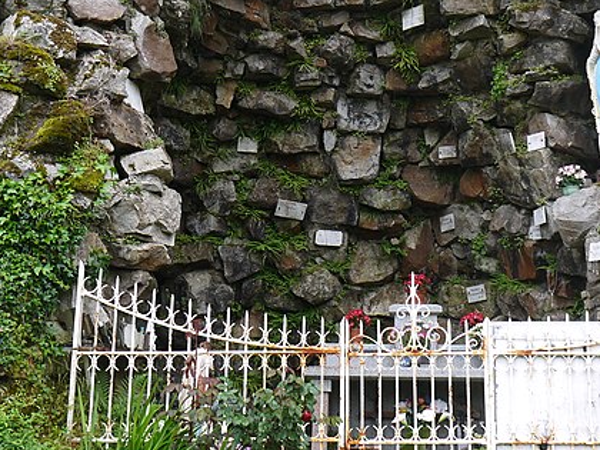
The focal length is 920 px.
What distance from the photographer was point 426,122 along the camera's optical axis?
11.2 m

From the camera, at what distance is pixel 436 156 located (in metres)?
11.0

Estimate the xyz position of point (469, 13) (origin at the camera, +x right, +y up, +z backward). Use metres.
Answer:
(1.95, 2.44, -10.34)

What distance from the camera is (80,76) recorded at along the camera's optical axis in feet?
26.5

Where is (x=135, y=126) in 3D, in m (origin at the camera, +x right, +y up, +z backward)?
(-1.45, 0.88, -8.28)

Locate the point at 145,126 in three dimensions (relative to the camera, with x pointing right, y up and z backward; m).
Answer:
(-1.39, 0.90, -8.45)

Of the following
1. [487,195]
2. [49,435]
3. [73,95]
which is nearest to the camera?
[49,435]

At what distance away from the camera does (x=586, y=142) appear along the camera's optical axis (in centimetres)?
970

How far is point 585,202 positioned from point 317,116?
386 centimetres

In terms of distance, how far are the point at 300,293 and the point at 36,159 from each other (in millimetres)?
4297

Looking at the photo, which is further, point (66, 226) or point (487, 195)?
point (487, 195)

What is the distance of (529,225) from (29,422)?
575 cm

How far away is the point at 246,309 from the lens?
35.9 feet

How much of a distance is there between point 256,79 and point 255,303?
2701 mm

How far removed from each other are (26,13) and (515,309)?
5.85m

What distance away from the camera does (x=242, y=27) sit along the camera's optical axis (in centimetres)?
1103

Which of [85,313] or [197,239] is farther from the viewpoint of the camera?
[197,239]

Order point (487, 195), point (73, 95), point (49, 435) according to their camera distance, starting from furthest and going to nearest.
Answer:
point (487, 195)
point (73, 95)
point (49, 435)

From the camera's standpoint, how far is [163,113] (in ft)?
34.7

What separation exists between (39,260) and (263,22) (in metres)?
5.16

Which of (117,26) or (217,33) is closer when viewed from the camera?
(117,26)

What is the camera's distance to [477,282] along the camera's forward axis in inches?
419

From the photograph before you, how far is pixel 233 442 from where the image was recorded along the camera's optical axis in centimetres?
628
